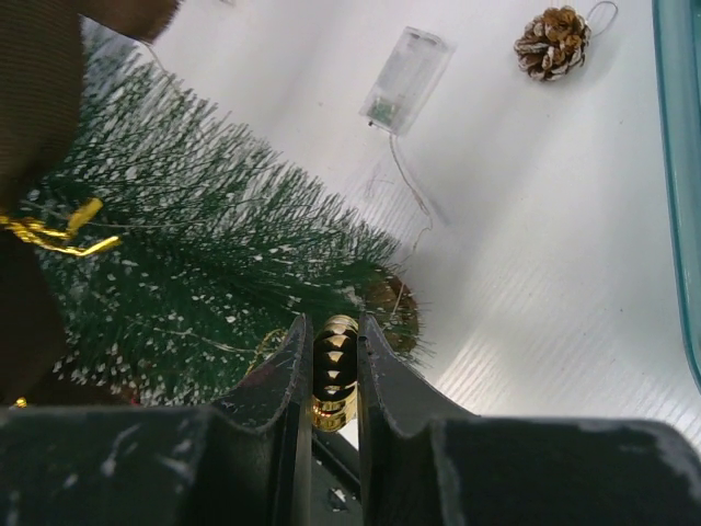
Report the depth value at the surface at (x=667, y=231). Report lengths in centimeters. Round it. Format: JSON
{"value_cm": 26}

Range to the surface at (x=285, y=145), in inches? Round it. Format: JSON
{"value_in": 16}

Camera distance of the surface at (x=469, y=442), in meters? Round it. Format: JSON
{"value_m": 0.03}

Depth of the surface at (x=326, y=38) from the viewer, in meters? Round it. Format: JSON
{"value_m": 0.39}

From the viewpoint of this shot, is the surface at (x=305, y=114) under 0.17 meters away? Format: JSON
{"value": false}

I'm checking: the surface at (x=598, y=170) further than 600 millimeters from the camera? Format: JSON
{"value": false}

